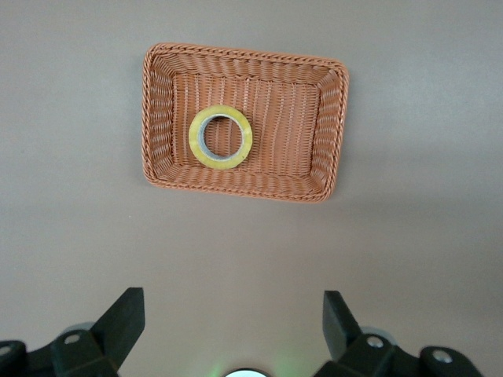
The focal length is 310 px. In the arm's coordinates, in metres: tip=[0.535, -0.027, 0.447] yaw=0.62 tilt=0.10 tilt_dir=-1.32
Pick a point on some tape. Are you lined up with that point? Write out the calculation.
Tape: at (215, 161)
Going straight down, the gripper lands at: (256, 184)
Error right in the image ~ -0.073 m
Error up in the image ~ 0.046 m
Image right, in the arm's axes = (cos(yaw), sin(yaw)) = (cos(0.62), sin(0.62)) = (0.814, 0.581)
Image up, in the arm's axes = (-sin(yaw), cos(yaw)) = (-0.581, 0.814)
Move = error right * image right + error up * image up = -0.073 * (0.814, 0.581) + 0.046 * (-0.581, 0.814) = (-0.086, -0.005) m
Goal = tip + move = (0.535, -0.027) + (-0.086, -0.005) = (0.449, -0.032) m
Length of the move = sqrt((-0.086)**2 + (-0.005)**2) = 0.086 m
Lined up (within 0.02 m)? 0.086 >= 0.02, so no
